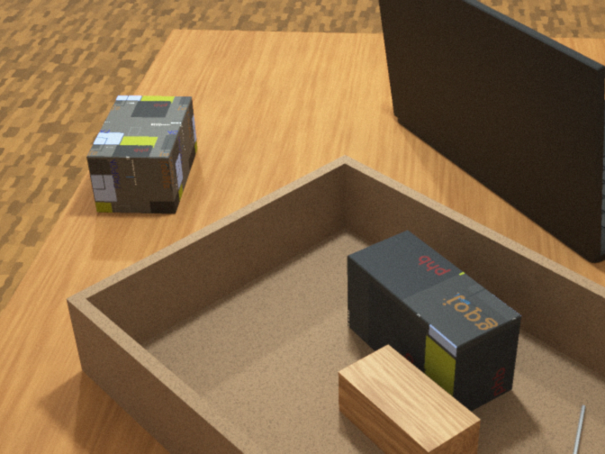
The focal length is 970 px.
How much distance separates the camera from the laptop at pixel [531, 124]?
About 33.7 inches.
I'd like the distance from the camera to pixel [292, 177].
About 39.8 inches.
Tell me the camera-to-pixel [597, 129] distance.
About 30.6 inches.
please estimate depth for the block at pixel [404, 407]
About 26.7 inches.
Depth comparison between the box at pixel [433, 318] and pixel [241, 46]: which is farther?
Pixel [241, 46].
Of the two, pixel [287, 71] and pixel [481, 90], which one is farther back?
Pixel [287, 71].
